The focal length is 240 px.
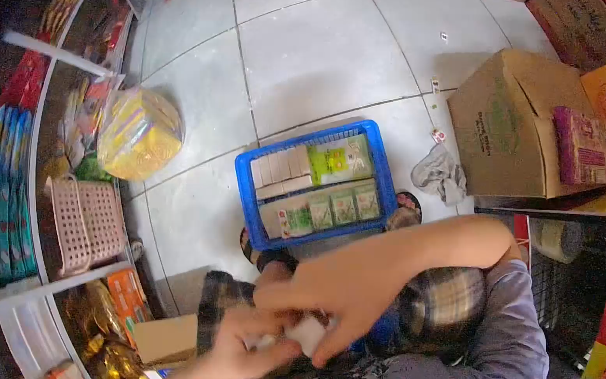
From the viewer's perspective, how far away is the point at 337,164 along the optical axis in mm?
596

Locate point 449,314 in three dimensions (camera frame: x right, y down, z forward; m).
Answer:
(0.140, 0.120, 0.175)

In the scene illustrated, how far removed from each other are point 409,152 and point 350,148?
0.562 feet

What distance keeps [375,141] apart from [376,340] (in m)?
0.45

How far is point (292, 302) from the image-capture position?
143 mm

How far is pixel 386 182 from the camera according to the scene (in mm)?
529

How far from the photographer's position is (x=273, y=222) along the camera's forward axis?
2.061 feet

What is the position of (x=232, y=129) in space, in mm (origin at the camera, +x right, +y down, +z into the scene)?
(-225, -190, 714)

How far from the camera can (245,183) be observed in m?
0.62

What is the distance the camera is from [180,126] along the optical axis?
725 mm

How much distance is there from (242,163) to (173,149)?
30.7 cm

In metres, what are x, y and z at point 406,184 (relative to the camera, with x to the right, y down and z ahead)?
(0.276, -0.016, 0.596)

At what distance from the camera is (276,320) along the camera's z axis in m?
0.15

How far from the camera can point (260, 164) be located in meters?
0.63

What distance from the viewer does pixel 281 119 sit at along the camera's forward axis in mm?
690
